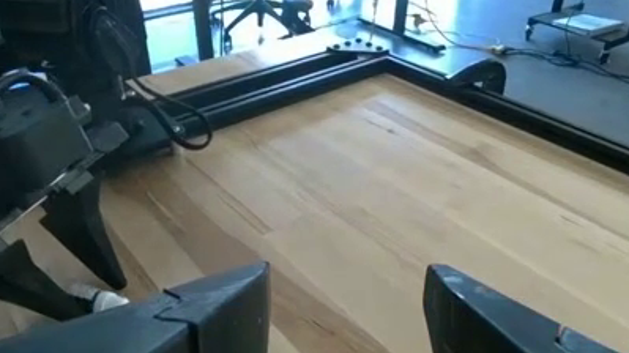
range to the surface at (323, 304)	13.6 inches
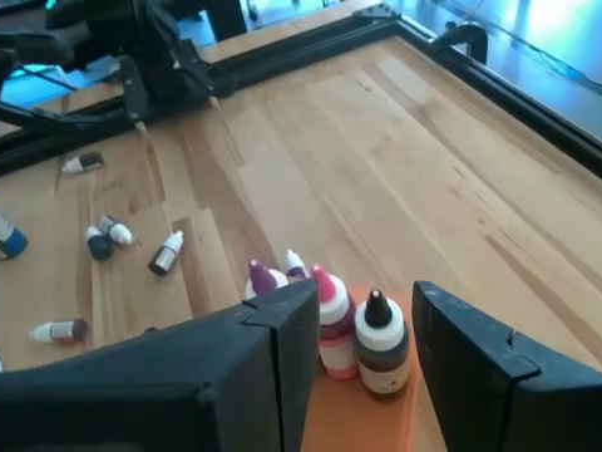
range to the surface at (275, 34)	27.6 inches
